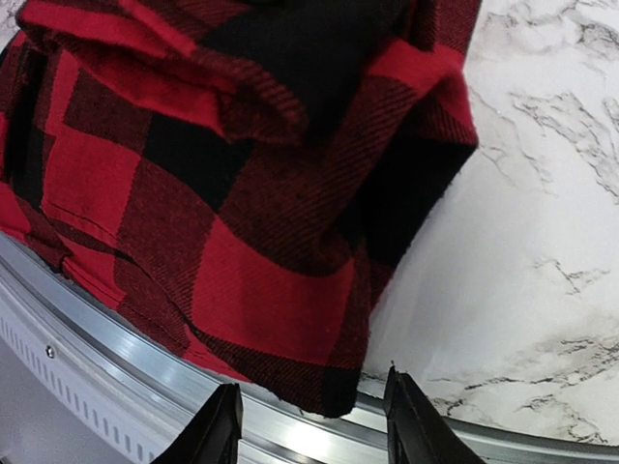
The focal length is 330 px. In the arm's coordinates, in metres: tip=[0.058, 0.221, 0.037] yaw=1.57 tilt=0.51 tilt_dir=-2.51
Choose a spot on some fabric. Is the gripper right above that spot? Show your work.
Fabric: at (228, 256)
Going straight down, the gripper lands at: (305, 398)
Error right in the picture ≈ -0.009 m
Error up in the picture ≈ 0.047 m
Picture right, in the arm's axes = (cos(yaw), sin(yaw)) = (cos(1.57), sin(1.57)) = (0.001, 1.000)
Picture up, in the arm's axes = (-sin(yaw), cos(yaw)) = (-1.000, 0.001)
Move = error right × picture right + error up × picture up = -0.009 × (0.001, 1.000) + 0.047 × (-1.000, 0.001) = (-0.047, -0.009) m
New position = tip + move = (0.058, 0.221) + (-0.047, -0.009) = (0.011, 0.212) m
Distance to move = √((-0.047)² + (-0.009)²) = 0.048 m
Lined up (within 0.02 m)? 0.048 ≥ 0.02, so no
